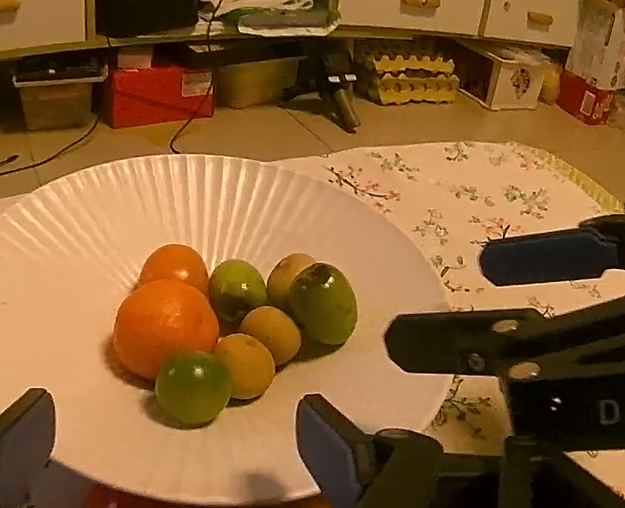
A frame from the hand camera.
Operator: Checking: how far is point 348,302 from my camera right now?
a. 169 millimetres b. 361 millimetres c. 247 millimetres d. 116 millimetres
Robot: c.
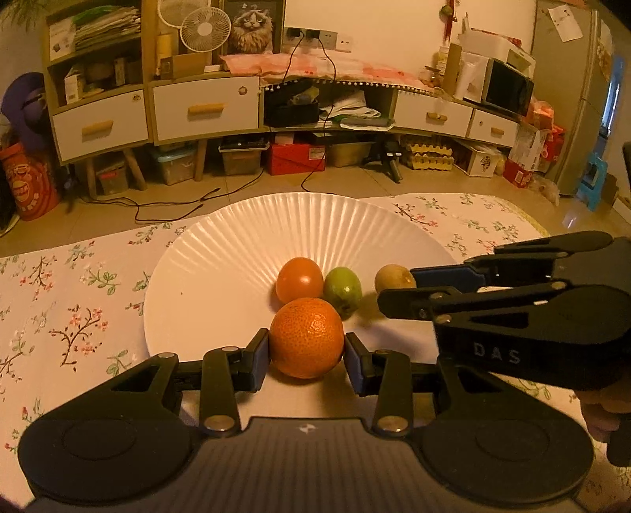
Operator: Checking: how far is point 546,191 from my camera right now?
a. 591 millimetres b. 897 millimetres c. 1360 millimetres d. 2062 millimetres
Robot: c.
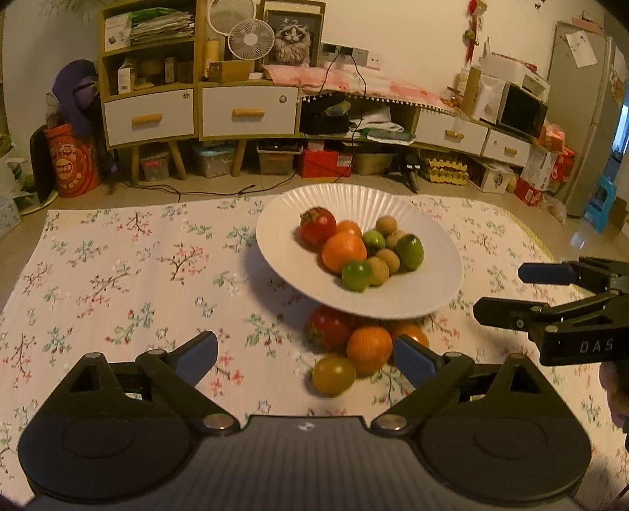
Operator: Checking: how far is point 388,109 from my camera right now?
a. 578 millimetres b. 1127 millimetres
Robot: b.
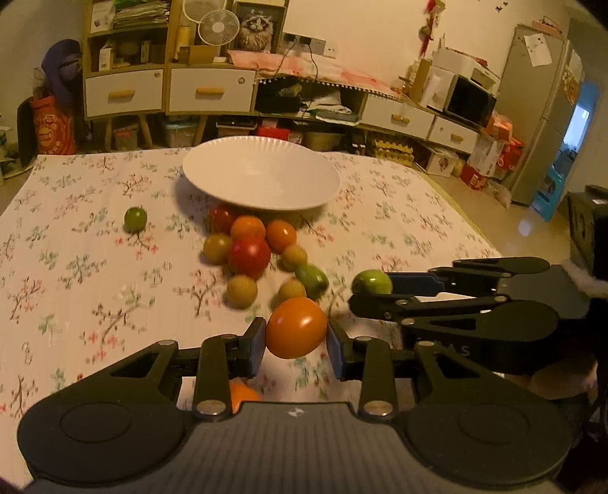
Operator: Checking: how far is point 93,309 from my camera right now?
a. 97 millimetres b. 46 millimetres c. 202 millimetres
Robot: c.
